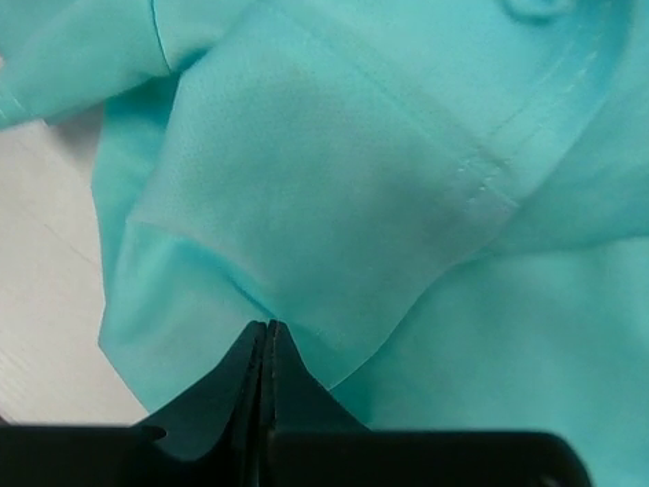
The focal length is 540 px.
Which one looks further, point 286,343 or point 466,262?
point 466,262

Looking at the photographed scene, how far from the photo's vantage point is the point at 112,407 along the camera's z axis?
214 mm

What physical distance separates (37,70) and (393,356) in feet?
0.466

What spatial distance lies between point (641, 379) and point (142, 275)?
0.160 metres

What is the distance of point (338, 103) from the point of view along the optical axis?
0.426 ft

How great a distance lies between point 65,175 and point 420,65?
145 mm

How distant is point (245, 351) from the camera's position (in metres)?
0.117

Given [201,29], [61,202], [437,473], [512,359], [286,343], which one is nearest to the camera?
[437,473]

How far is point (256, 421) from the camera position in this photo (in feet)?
0.261

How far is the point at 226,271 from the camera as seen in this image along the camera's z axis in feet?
0.556

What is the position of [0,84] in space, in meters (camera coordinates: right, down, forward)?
(-0.099, -0.048, 0.160)

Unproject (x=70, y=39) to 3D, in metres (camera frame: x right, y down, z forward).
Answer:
(-0.074, -0.059, 0.155)

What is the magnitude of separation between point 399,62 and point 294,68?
2.4 centimetres

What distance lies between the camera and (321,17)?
128mm

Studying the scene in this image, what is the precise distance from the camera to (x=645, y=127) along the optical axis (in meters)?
0.131

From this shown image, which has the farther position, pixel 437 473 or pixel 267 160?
pixel 267 160

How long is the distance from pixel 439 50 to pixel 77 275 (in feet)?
0.524

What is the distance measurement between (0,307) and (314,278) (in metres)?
0.154

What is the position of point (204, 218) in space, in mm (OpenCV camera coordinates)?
(-34, -7, 149)

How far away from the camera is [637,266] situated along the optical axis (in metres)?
0.156

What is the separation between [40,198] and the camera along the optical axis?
0.208m

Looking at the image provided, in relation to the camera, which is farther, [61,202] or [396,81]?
[61,202]

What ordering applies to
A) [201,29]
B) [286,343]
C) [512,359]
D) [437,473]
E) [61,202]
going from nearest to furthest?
1. [437,473]
2. [286,343]
3. [201,29]
4. [512,359]
5. [61,202]
